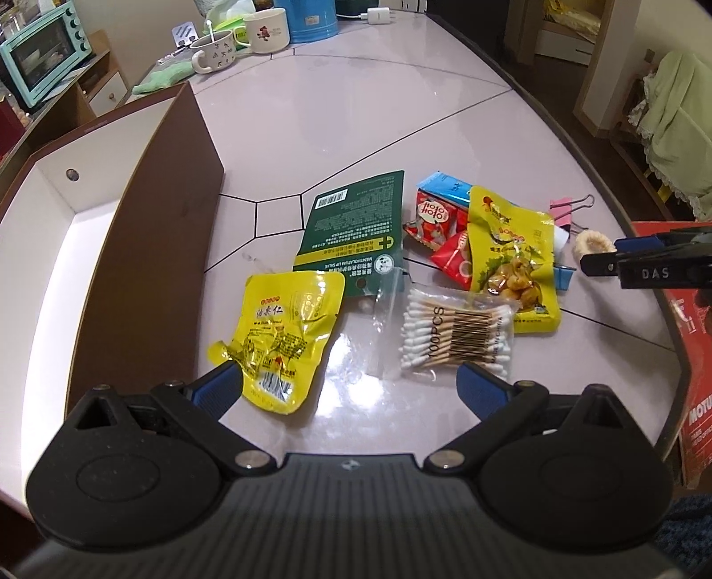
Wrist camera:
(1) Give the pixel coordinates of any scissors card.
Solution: can't see any scissors card
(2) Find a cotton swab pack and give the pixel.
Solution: (459, 339)
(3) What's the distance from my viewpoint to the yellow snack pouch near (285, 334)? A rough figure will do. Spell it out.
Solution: two hundred eighteen millimetres
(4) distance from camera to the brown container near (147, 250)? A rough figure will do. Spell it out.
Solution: one hundred eighty-four millimetres
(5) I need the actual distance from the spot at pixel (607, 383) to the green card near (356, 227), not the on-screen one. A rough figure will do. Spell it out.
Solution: two hundred forty-five millimetres
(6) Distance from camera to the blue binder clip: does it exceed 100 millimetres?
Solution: not in frame
